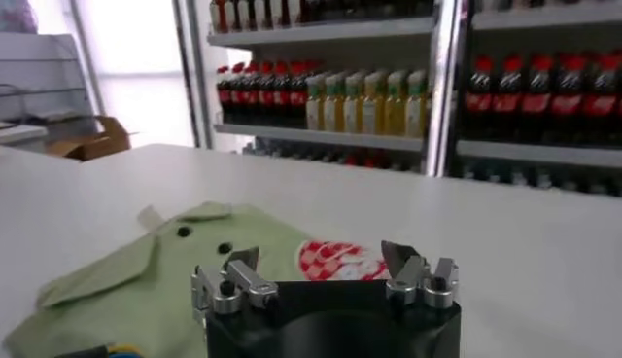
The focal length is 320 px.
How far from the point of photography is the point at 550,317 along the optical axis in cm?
26.1

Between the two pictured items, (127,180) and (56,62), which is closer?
(127,180)

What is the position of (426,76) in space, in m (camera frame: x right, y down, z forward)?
(0.360, -0.343, 1.037)

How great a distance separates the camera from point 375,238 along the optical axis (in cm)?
38.1

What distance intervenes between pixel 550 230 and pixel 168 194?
0.546 metres

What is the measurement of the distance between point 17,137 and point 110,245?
1026 millimetres

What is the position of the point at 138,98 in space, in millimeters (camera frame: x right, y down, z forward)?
(-1423, -676, 2586)

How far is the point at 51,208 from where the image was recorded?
1.652 ft

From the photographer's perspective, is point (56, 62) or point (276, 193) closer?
point (276, 193)

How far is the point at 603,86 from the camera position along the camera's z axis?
0.825 metres

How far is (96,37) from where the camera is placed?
2547 mm

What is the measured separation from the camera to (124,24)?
7.784 feet

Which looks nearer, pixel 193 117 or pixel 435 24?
pixel 435 24

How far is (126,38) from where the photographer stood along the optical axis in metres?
2.410

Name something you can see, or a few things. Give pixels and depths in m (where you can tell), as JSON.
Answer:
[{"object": "logo", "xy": [340, 261]}, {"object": "shirt", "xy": [174, 272], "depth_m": 0.329}]

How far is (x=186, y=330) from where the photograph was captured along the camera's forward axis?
0.261 metres

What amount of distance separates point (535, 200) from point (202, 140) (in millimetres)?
2283

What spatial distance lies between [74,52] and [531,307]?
137.96 inches
